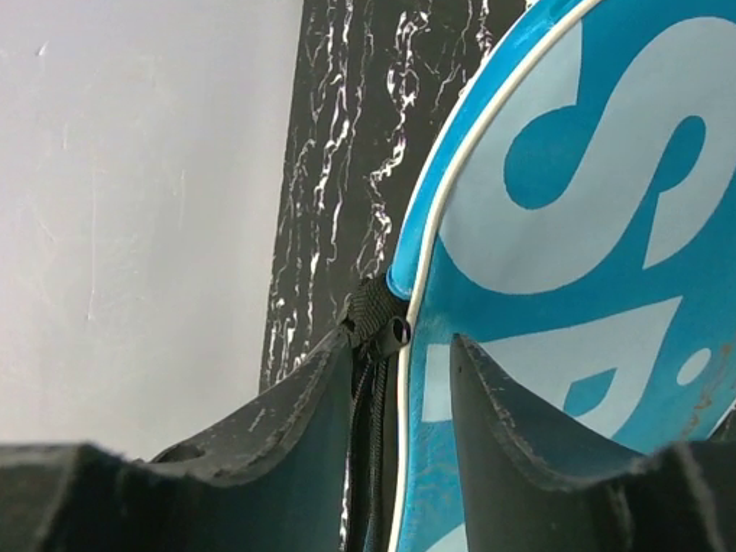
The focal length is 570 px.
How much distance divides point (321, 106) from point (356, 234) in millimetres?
176

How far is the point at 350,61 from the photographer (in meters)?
0.627

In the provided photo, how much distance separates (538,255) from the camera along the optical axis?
160 millimetres

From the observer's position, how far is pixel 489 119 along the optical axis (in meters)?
0.138

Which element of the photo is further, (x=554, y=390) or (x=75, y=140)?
(x=75, y=140)

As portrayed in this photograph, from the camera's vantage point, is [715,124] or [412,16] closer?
[715,124]

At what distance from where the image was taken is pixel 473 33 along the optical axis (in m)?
0.471

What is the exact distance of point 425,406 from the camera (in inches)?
6.82

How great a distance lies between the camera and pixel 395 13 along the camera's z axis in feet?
1.837

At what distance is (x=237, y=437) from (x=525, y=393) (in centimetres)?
4.9

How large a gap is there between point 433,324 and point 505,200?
4.0cm

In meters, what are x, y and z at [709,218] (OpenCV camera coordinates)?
(0.114, -0.019, 0.181)

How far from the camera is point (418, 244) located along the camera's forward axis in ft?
0.493

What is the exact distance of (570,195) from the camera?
155 mm

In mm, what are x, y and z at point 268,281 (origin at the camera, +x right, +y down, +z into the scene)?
(-142, 7, 823)

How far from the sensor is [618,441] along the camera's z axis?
23.2 centimetres

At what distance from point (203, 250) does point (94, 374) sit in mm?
204

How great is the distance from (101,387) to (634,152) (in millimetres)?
736

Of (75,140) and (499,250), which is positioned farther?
(75,140)

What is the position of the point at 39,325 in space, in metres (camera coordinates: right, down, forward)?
(-0.382, 0.058, 0.681)

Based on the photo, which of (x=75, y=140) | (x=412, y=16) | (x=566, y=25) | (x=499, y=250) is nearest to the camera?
(x=566, y=25)

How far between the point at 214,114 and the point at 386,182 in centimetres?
28.7

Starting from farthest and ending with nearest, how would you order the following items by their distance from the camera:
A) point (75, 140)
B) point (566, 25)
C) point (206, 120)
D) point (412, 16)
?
point (206, 120)
point (75, 140)
point (412, 16)
point (566, 25)
